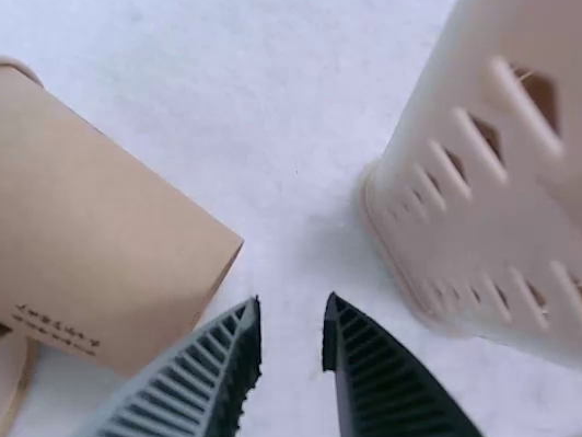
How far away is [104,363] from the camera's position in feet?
0.434

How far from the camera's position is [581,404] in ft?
0.574

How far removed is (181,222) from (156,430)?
0.195 feet

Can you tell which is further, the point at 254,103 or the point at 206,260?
the point at 254,103

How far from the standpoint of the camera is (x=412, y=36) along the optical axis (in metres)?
0.184

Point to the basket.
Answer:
(520, 181)

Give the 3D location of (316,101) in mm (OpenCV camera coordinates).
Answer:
(9, -43, 182)

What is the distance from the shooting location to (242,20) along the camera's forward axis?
18.4cm

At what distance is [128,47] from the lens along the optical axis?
0.183 metres

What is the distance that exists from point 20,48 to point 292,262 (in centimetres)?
12.8

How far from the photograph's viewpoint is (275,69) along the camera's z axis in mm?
183

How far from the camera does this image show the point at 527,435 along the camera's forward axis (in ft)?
0.572

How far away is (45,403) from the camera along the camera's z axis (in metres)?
0.175

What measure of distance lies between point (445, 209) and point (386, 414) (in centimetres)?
4.6

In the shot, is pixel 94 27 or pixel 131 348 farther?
pixel 94 27

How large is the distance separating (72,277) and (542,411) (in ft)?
0.521

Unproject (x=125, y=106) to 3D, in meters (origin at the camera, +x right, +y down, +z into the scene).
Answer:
(-0.061, -0.041, 0.181)
